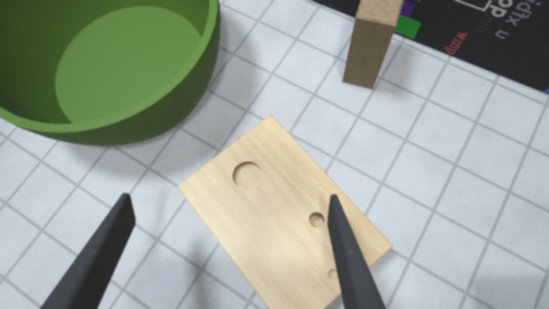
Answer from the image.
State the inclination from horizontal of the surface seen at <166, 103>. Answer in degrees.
85 degrees
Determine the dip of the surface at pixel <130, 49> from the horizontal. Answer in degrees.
0 degrees
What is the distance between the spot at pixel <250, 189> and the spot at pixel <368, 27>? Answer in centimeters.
9 centimetres
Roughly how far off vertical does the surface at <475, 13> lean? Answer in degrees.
0 degrees
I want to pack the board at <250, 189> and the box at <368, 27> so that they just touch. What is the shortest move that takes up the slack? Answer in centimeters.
5 centimetres
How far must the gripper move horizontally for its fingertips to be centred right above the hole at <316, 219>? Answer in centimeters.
3 centimetres
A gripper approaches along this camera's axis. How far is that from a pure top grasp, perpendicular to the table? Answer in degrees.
20 degrees
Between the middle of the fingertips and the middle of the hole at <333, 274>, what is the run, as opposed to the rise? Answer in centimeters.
5 centimetres
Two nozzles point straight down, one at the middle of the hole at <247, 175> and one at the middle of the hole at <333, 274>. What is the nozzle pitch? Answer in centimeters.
6 centimetres
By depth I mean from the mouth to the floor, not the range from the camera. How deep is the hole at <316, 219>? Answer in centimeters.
1 centimetre
